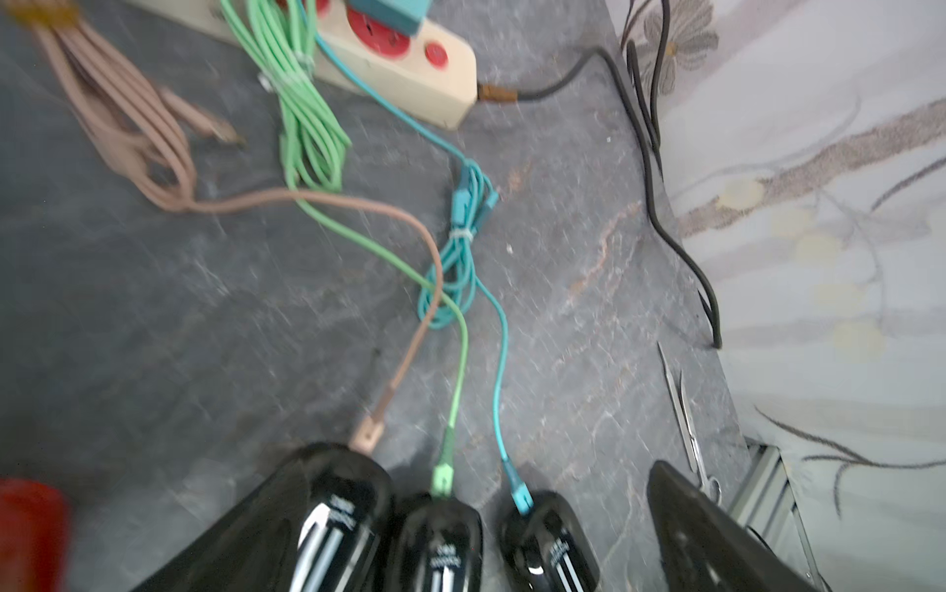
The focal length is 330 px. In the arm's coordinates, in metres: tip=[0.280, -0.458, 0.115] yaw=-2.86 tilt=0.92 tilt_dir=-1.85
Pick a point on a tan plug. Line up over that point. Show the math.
Tan plug: at (369, 435)
Where the gripper would land: (373, 440)
Offset right in the image ≈ -0.008 m
Offset up in the image ≈ 0.004 m
Image right, in the arm's axes = (cos(yaw), sin(yaw)) = (cos(-2.86), sin(-2.86)) = (-0.961, -0.278)
Image up, in the arm's axes = (-sin(yaw), cos(yaw)) = (0.278, -0.961)
Move = offset right × image right + offset up × image up = -0.008 × (-0.961, -0.278) + 0.004 × (0.278, -0.961) = (0.009, -0.002) m
New position = tip + move = (0.280, -0.458) + (0.009, -0.002) = (0.289, -0.460) m
Length of the move = √(0.009² + (-0.002)²) = 0.009 m
Lined up to begin with (within 0.02 m)? 0.009 < 0.02, so yes
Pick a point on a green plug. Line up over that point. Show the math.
Green plug: at (444, 474)
Where the gripper would land: (373, 440)
Offset right in the image ≈ 0.033 m
Offset up in the image ≈ -0.016 m
Image right, in the arm's axes = (cos(yaw), sin(yaw)) = (cos(-2.86), sin(-2.86)) = (-0.961, -0.278)
Image up, in the arm's axes = (-sin(yaw), cos(yaw)) = (0.278, -0.961)
Move = offset right × image right + offset up × image up = 0.033 × (-0.961, -0.278) + (-0.016) × (0.278, -0.961) = (-0.036, 0.006) m
New position = tip + move = (0.280, -0.458) + (-0.036, 0.006) = (0.244, -0.452) m
Length of the move = √((-0.036)² + 0.006²) = 0.036 m
Lined up to begin with (within 0.02 m)? 0.036 ≥ 0.02, so no
